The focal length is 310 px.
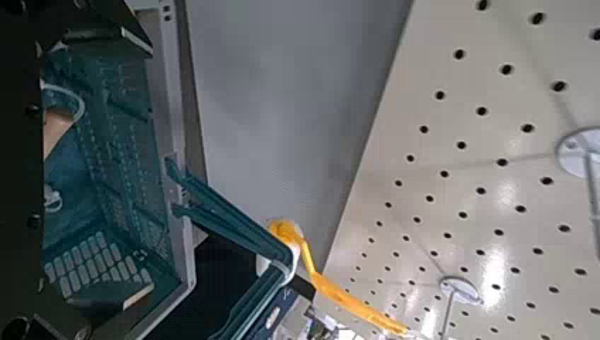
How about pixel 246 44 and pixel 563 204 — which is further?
pixel 246 44

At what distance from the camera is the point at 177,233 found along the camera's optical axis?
0.288 meters

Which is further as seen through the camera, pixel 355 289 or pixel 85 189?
pixel 355 289

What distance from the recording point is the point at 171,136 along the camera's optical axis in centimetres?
21.7

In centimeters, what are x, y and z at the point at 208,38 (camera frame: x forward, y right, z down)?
(35.5, -10.8, -15.7)

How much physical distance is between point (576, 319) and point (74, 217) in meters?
0.497

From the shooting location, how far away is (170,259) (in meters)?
0.325

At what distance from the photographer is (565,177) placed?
0.198 metres

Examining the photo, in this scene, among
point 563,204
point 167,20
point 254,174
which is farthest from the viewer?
point 254,174

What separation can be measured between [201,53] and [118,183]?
0.183m

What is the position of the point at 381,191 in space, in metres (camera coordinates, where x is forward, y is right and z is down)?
(0.287, 0.074, 0.017)

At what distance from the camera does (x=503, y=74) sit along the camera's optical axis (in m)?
0.187

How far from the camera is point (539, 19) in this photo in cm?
16.6

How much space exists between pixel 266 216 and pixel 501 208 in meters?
0.338

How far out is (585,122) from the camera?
178mm

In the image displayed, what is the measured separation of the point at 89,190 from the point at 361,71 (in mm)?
325

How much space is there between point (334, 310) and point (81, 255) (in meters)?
0.337

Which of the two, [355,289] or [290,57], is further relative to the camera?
[355,289]

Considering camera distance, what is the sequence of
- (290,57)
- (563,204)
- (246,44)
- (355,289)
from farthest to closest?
(355,289) → (246,44) → (290,57) → (563,204)

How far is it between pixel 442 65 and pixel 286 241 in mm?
184

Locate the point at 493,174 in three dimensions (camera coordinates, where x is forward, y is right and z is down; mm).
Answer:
(222, 139, 1)

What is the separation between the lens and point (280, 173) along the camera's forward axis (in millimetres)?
414

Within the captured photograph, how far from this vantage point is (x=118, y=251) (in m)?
0.356
